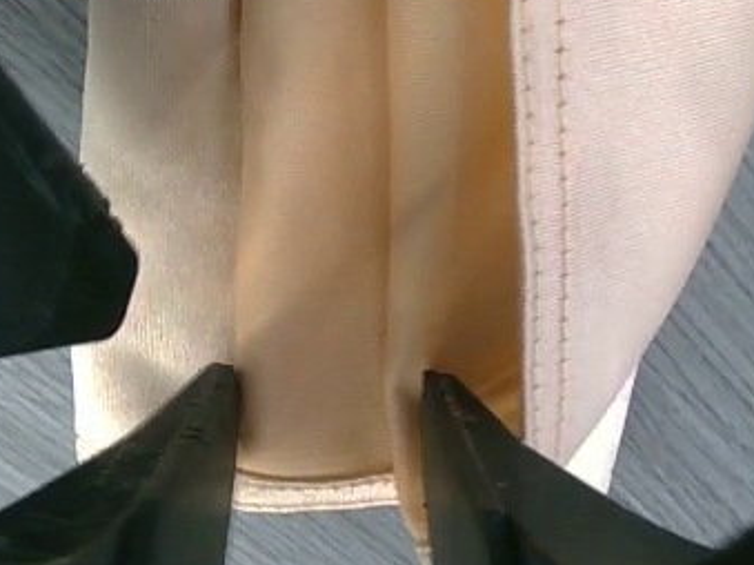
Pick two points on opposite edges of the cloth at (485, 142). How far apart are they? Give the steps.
Physical size: about 9.6 cm
Edges: (86, 128), (741, 152)
Size in pixels = sqrt((741 - 86)^2 + (152 - 128)^2) = 655 px
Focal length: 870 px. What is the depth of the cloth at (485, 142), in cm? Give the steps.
Distance = focal length * physical size / size in pixels = 870 * 9.6 / 655 = 12.8 cm
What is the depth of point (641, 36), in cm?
10.6
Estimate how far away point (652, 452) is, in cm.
17.9
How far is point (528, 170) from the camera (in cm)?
10.2
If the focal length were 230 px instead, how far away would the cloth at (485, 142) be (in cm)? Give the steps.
Distance = focal length * physical size / size in pixels = 230 * 9.6 / 655 = 3.4 cm
